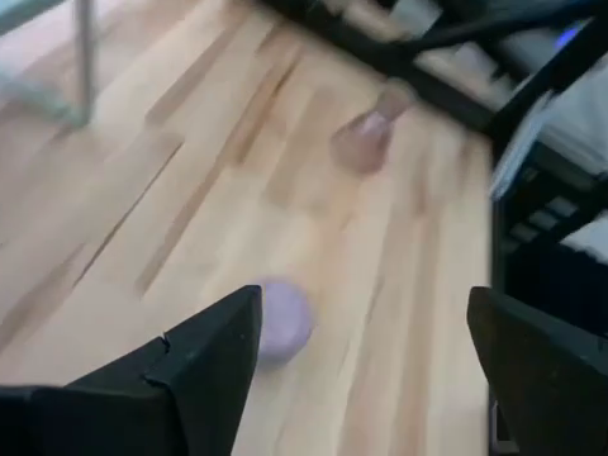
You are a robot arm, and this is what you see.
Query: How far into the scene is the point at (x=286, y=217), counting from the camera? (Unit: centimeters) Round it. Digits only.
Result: 40
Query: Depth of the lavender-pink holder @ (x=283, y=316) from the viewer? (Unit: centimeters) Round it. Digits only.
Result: 30
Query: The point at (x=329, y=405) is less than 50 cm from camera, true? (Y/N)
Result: Y.
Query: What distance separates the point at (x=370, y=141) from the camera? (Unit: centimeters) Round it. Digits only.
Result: 46
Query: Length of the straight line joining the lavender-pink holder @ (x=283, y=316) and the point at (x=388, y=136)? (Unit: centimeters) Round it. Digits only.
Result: 26
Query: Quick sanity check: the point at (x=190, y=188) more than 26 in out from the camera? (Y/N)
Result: N.
